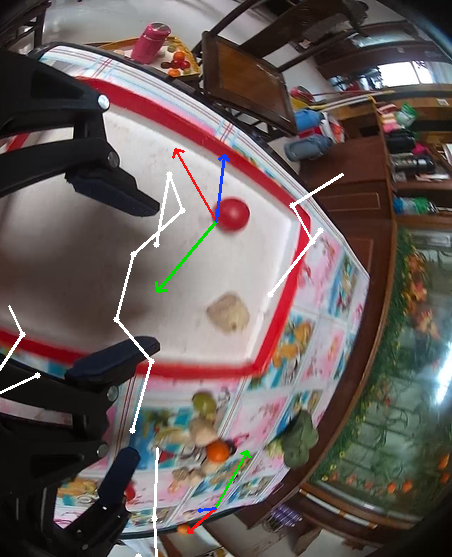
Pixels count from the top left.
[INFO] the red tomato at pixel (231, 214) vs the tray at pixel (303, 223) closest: The red tomato
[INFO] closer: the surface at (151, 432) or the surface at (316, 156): The surface at (151, 432)
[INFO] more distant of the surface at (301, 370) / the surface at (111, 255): The surface at (301, 370)
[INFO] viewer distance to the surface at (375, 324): 868mm
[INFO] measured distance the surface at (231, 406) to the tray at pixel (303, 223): 252mm
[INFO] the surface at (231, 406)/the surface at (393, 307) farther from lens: The surface at (393, 307)
